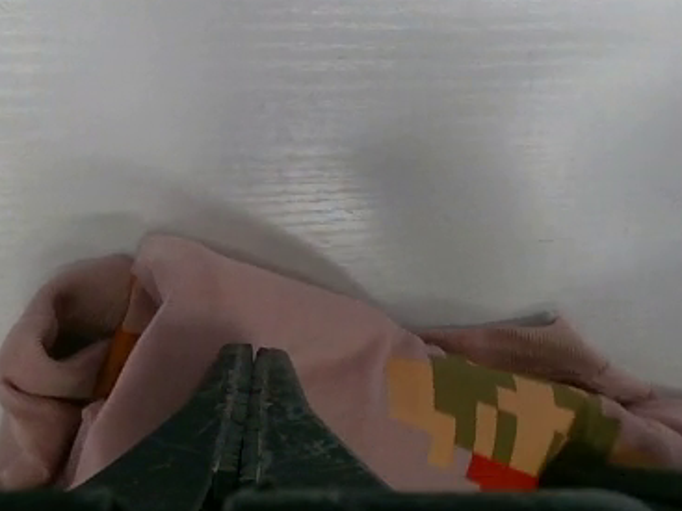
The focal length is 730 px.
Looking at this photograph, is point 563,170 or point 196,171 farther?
point 563,170

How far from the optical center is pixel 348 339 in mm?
197

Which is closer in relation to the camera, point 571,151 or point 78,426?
point 78,426

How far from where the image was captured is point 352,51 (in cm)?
18.3

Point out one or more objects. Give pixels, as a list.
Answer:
- pink cloth [298,363]

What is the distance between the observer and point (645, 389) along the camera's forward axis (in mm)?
260

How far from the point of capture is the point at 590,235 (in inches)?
9.02

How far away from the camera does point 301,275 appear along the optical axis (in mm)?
205

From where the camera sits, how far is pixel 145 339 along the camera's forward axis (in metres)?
0.171

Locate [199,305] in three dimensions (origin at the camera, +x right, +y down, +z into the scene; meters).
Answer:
(-0.035, 0.012, 0.178)

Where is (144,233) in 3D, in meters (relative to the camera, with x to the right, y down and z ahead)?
(-0.051, -0.006, 0.185)

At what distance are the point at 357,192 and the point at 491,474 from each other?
85mm

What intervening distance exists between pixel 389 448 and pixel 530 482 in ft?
0.150

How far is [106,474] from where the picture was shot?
80 millimetres

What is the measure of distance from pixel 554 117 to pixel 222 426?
148 millimetres

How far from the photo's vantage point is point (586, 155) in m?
0.217

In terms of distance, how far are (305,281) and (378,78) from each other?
0.058 metres

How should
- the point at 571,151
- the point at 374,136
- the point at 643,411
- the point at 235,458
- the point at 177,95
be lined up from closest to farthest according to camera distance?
1. the point at 235,458
2. the point at 177,95
3. the point at 374,136
4. the point at 571,151
5. the point at 643,411
